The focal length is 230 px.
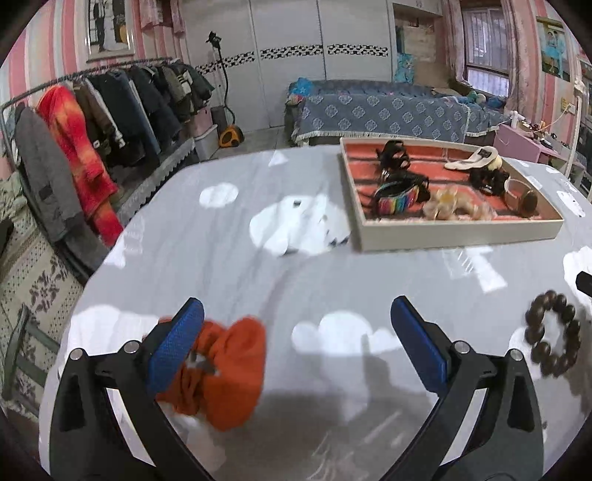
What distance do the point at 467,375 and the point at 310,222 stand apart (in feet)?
0.695

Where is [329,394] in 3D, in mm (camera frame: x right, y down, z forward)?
(21, 101, 119)

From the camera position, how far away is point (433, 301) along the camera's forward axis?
15.9cm

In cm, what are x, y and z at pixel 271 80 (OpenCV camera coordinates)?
(-35.4, -222.8, 273.5)

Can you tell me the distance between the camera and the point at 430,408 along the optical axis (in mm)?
96

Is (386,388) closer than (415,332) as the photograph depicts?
No

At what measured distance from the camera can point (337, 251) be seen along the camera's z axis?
0.702ft

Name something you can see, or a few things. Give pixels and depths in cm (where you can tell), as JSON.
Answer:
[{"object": "bed", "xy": [388, 111], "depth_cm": 125.8}, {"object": "clothes rack", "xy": [92, 121]}, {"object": "orange scrunchie", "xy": [225, 370], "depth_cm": 10.6}, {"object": "white tray", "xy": [458, 232], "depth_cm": 18.1}]

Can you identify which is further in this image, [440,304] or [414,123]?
[414,123]

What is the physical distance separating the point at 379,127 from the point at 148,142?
155.9 centimetres

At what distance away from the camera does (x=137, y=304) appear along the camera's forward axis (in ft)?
0.590

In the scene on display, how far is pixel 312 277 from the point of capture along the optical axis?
194 mm

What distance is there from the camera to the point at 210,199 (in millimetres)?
305

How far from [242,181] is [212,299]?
0.203 meters

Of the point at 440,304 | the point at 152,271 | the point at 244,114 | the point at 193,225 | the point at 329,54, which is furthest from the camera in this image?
the point at 244,114

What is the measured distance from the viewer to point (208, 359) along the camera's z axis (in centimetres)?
11.8

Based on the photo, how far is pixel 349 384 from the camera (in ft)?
0.403

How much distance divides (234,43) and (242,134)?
1442mm
